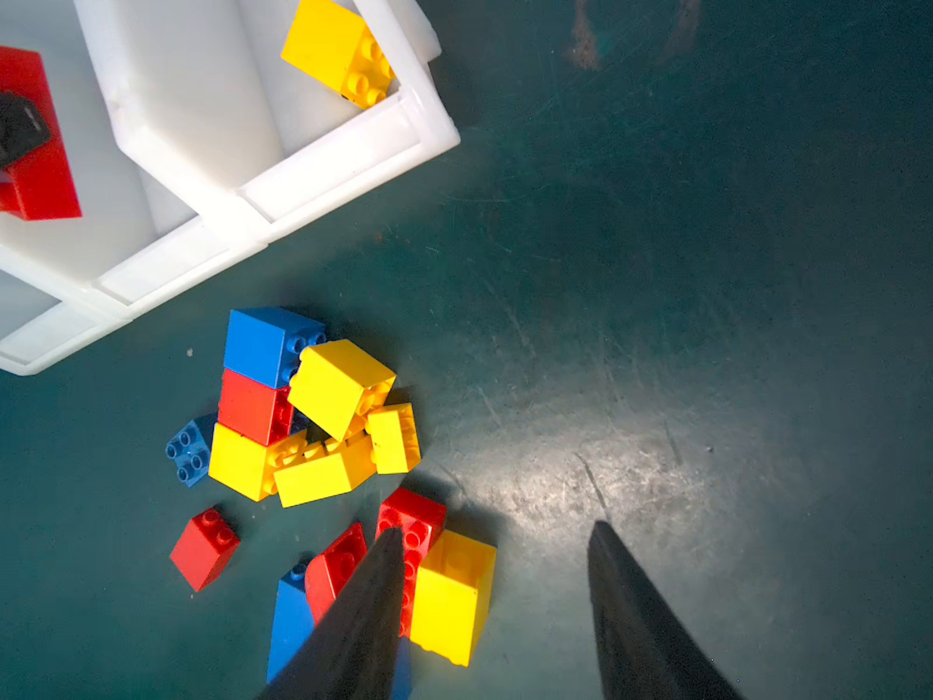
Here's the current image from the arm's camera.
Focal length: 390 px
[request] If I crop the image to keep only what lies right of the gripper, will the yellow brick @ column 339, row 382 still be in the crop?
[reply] No.
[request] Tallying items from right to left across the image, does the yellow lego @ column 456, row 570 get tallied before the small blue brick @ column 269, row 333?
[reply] Yes.
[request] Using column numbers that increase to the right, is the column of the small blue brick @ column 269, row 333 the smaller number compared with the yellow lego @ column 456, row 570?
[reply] Yes.
